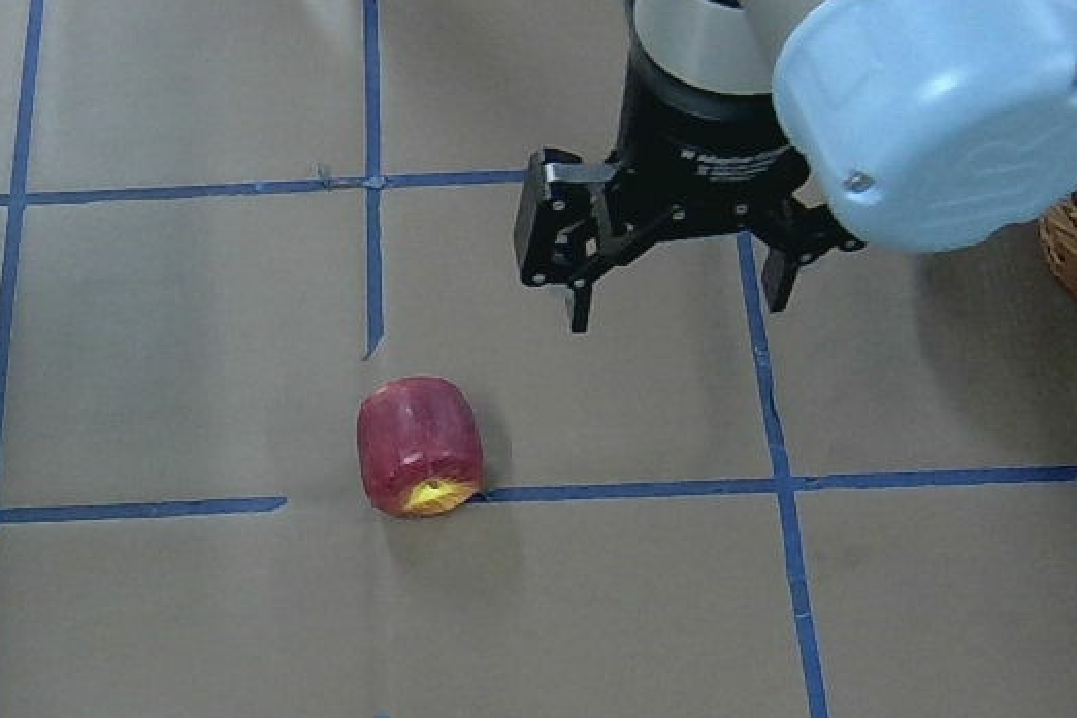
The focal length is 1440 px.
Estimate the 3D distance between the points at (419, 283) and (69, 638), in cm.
32.3
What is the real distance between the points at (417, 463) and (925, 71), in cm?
49.1
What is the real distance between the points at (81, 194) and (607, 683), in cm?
48.7
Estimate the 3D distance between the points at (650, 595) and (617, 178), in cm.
32.7
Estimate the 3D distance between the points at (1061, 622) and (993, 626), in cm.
4.0
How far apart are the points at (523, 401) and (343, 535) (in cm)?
14.4
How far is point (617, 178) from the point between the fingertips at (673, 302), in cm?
10.9
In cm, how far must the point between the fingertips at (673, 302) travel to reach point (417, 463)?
19.8
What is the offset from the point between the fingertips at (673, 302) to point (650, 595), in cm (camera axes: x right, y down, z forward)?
2.5, 14.6, 16.9
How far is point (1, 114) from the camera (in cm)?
103.0
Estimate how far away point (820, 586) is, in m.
0.844
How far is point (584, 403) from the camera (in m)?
0.903
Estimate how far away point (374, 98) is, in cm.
100.9
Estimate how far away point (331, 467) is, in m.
0.898
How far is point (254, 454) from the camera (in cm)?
90.1
